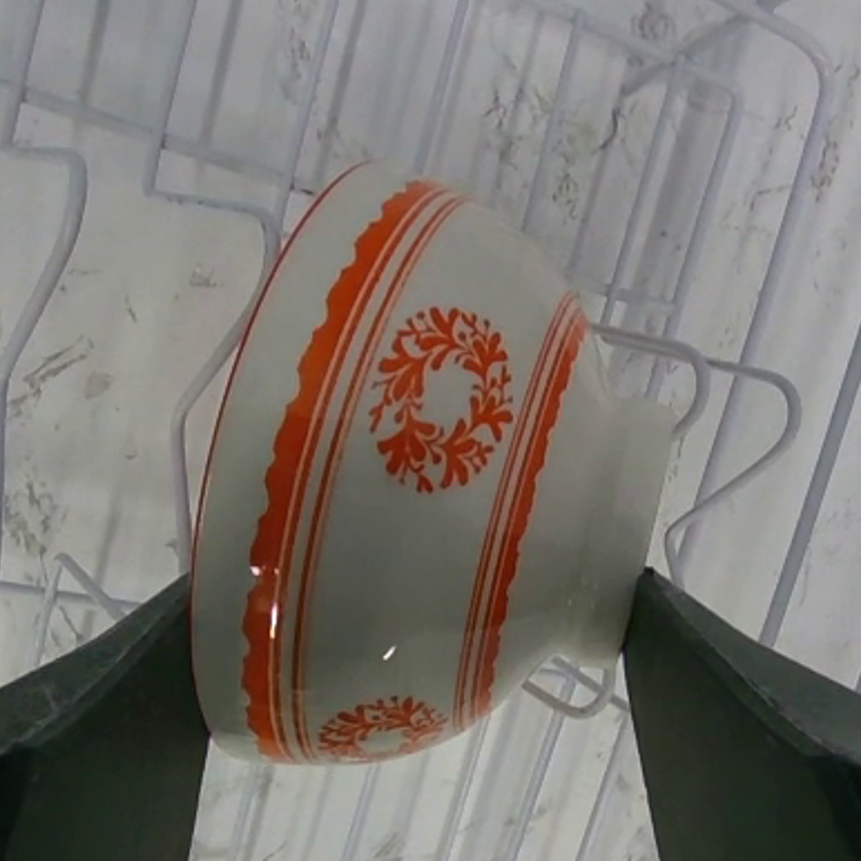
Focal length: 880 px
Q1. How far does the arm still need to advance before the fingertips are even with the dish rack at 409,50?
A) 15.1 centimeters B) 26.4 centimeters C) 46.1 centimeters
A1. A) 15.1 centimeters

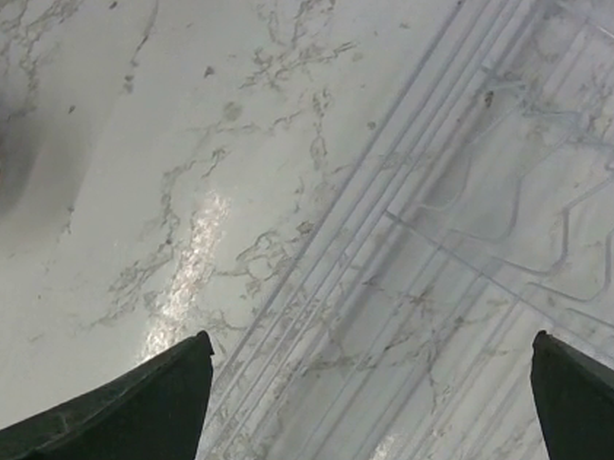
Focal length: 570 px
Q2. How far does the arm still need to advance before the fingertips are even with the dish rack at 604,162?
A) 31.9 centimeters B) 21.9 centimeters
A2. B) 21.9 centimeters

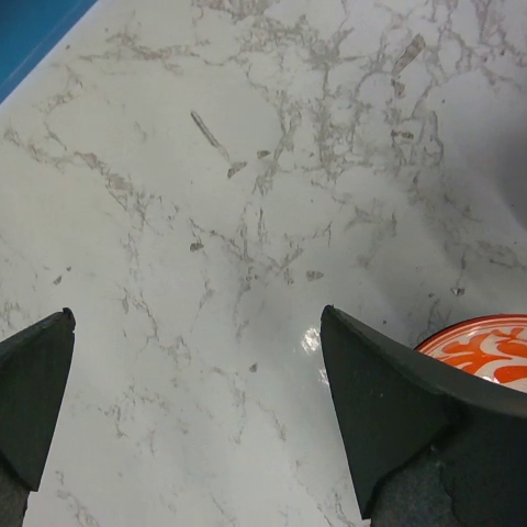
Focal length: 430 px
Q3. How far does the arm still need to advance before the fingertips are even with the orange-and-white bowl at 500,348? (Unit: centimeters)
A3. 1.6 centimeters

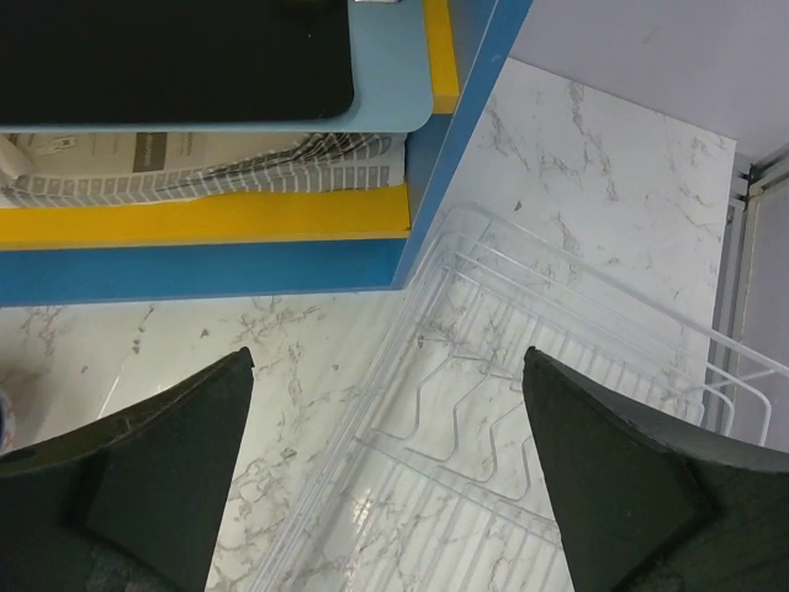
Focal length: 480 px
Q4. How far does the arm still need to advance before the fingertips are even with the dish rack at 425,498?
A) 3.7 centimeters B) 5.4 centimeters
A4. B) 5.4 centimeters

